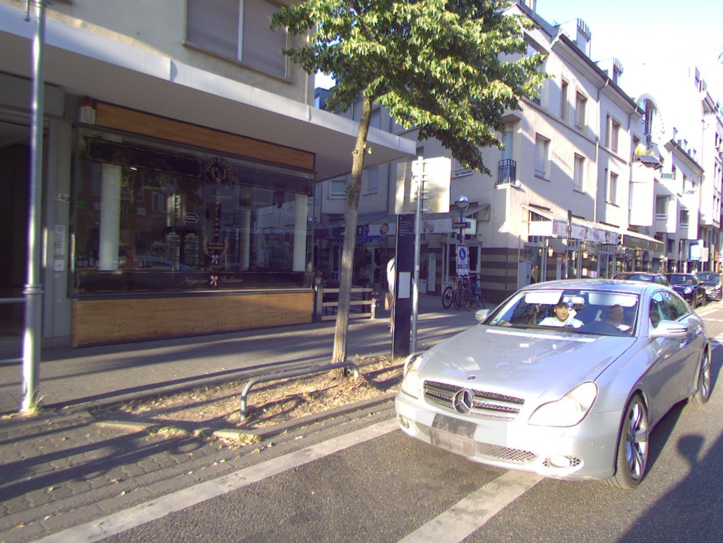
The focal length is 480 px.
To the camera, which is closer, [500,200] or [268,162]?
[268,162]

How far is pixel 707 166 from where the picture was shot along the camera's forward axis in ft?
134

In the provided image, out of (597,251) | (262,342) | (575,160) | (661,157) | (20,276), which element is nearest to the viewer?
(262,342)

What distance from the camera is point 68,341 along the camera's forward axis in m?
7.50

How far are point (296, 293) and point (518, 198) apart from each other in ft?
34.2

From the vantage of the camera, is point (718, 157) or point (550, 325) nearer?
point (550, 325)

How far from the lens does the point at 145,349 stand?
7512 mm

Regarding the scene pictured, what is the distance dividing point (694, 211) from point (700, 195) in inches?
52.2

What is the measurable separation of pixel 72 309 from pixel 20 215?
118 inches

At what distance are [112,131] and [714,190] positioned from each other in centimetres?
5086

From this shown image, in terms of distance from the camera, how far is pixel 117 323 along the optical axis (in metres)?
7.90

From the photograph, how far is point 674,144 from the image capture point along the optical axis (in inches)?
1315

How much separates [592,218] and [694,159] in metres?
24.1

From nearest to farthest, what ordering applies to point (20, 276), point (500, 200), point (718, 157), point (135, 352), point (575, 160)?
1. point (135, 352)
2. point (20, 276)
3. point (500, 200)
4. point (575, 160)
5. point (718, 157)

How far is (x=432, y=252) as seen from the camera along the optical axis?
68.4 feet

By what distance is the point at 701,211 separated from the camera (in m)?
42.1

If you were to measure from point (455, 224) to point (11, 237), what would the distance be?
11428 millimetres

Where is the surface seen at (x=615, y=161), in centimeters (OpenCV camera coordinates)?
(1358, -563, 2473)

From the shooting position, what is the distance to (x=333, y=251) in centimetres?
3012

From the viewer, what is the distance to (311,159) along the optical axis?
1051 centimetres

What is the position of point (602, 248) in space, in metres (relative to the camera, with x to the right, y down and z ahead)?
(12.70, -1.17, 24.46)

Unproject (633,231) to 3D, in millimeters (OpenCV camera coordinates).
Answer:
(14146, -2002, 24046)

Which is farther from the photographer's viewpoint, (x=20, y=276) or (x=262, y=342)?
(x=20, y=276)
